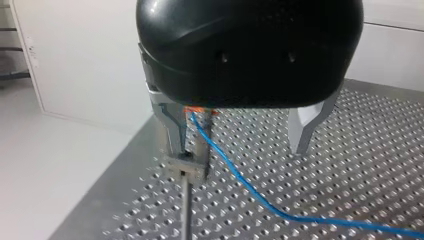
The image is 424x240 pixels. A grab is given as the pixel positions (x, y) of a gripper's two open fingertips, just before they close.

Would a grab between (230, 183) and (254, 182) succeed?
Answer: Yes

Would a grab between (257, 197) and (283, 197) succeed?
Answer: No

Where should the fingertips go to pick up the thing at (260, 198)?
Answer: [[236, 192], [254, 182]]

